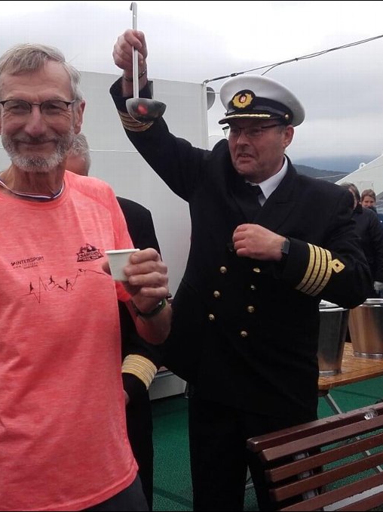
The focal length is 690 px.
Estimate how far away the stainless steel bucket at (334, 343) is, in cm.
350.6
